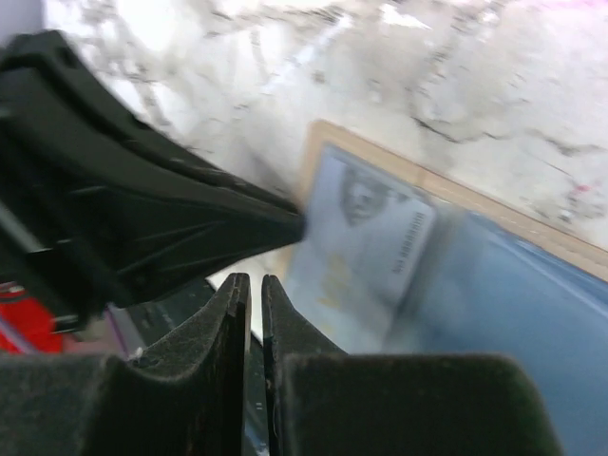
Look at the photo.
If the tan folding card holder near x=604, y=265 stays perfectly still, does the gripper have to move to the right to line up with it? Reply YES or NO. YES
In the camera image, which side of the hand is the silvery credit card on: right or left? right
Answer farther or closer: relative to the camera, which way must the silvery credit card move to reach the tan folding card holder near x=604, y=265? closer
